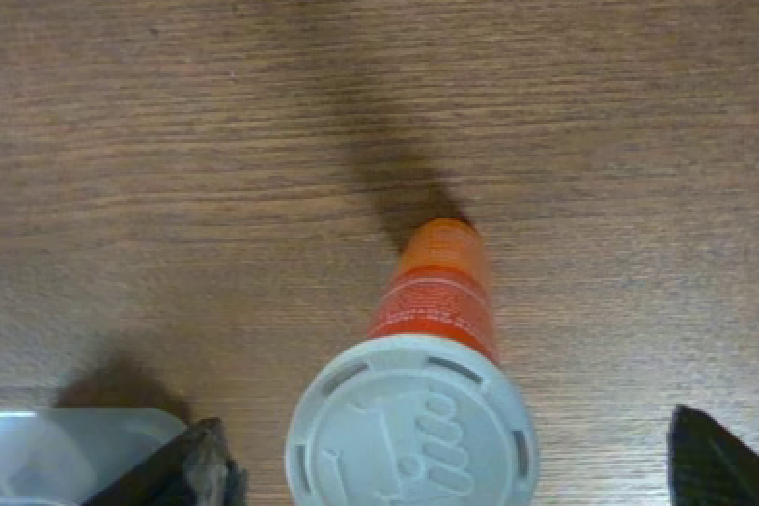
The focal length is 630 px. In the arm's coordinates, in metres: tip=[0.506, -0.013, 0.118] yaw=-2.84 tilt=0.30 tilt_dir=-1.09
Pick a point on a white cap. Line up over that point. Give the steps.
White cap: at (414, 460)
Spot straight below the gripper: (421, 454)
Error right in the image ~ 0.000 m
Error up in the image ~ 0.005 m
Image right, in the arm's axes = (cos(yaw), sin(yaw)) = (cos(-2.84), sin(-2.84)) = (-0.955, -0.297)
Image up, in the arm's axes = (-sin(yaw), cos(yaw)) = (0.297, -0.955)
Move = error right * image right + error up * image up = 0.000 * (-0.955, -0.297) + 0.005 * (0.297, -0.955) = (0.001, -0.005) m
Target = tip + move = (0.506, -0.013) + (0.001, -0.005) = (0.507, -0.018) m
Length of the move = sqrt(0.001**2 + (-0.005)**2) = 0.005 m
Lined up to begin with (within 0.02 m)? 0.005 < 0.02, so yes
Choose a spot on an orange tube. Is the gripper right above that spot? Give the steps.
Orange tube: at (435, 302)
Spot straight below the gripper: (421, 454)
Error right in the image ~ 0.001 m
Error up in the image ~ 0.019 m
Image right, in the arm's axes = (cos(yaw), sin(yaw)) = (cos(-2.84), sin(-2.84)) = (-0.955, -0.297)
Image up, in the arm's axes = (-sin(yaw), cos(yaw)) = (0.297, -0.955)
Move = error right * image right + error up * image up = 0.001 * (-0.955, -0.297) + 0.019 * (0.297, -0.955) = (0.005, -0.018) m
Target = tip + move = (0.506, -0.013) + (0.005, -0.018) = (0.511, -0.031) m
Length of the move = sqrt(0.005**2 + (-0.018)**2) = 0.019 m
Lined up (within 0.02 m)? 0.019 < 0.02, so yes
